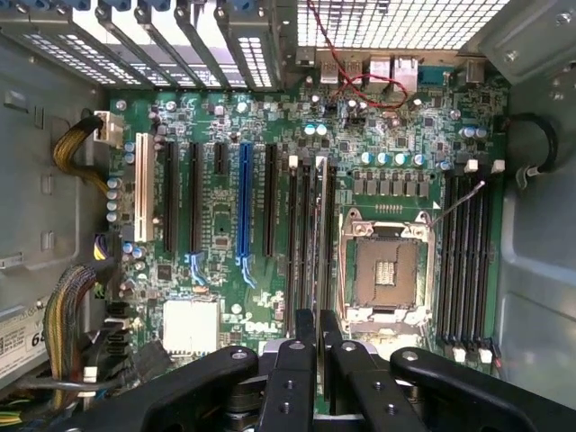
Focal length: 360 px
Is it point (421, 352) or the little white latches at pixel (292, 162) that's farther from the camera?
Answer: little white latches at pixel (292, 162)
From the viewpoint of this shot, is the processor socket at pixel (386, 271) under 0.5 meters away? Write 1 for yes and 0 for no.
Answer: 1
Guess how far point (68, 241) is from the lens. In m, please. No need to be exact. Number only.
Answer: 0.26
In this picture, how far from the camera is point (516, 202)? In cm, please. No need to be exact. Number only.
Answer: 27
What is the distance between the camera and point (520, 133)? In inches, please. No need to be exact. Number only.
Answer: 10
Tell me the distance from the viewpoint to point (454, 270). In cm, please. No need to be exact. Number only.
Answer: 28
